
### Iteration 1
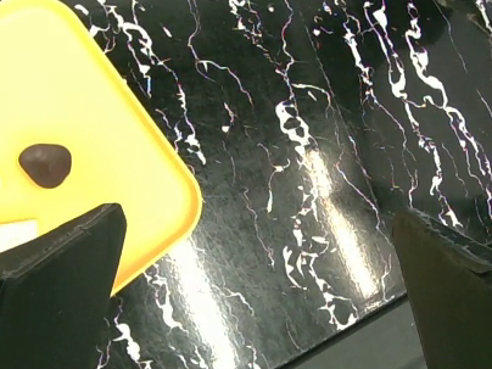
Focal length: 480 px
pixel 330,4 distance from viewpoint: 45.5 cm
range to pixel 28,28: 35.8 cm

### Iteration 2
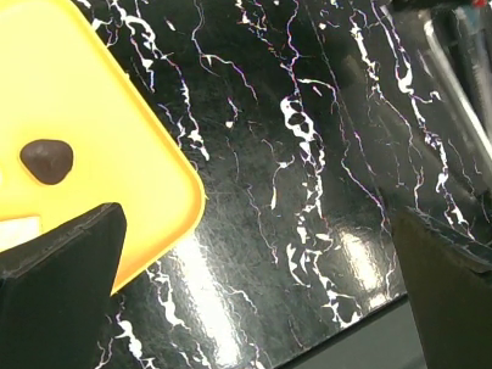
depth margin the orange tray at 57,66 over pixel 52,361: 25.1 cm

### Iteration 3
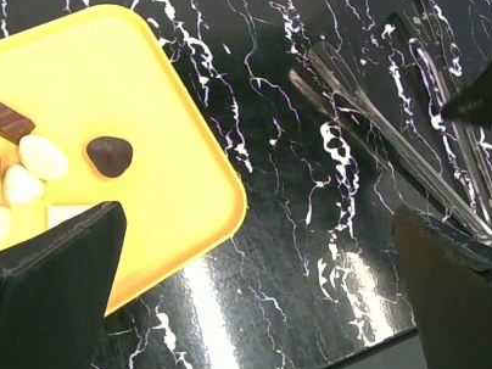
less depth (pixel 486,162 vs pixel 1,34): pixel 1,34
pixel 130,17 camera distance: 40.0 cm
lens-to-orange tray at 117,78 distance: 39.3 cm

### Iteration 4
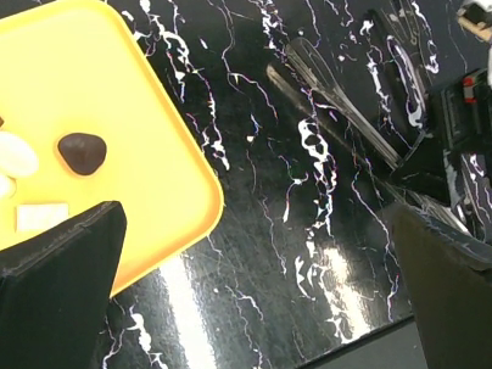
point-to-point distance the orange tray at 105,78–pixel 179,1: 10.3 cm

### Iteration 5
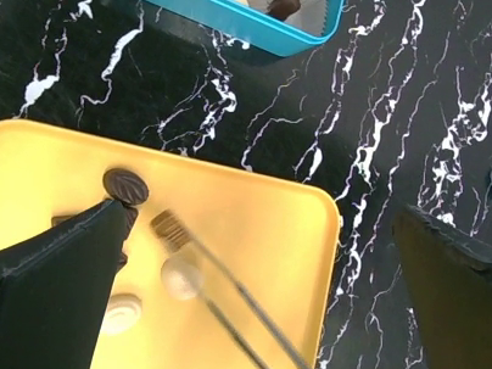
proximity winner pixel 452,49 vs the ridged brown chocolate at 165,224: the ridged brown chocolate at 165,224
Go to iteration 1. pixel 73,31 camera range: 36.7 cm
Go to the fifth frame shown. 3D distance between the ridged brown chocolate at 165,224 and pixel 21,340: 29.4 cm
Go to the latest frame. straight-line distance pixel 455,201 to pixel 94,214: 47.6 cm
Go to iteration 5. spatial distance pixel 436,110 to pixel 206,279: 30.5 cm
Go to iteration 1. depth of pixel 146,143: 37.5 cm
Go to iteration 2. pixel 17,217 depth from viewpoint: 33.6 cm
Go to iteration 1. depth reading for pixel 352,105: 44.7 cm
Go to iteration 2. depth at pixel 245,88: 40.5 cm
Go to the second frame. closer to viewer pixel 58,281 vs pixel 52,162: pixel 58,281
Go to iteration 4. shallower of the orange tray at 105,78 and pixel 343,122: the orange tray at 105,78
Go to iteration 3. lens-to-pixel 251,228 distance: 40.7 cm
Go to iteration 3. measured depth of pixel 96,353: 35.5 cm
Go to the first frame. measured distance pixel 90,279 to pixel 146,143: 26.0 cm
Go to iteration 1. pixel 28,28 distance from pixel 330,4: 27.3 cm
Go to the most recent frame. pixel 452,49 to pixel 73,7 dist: 39.3 cm
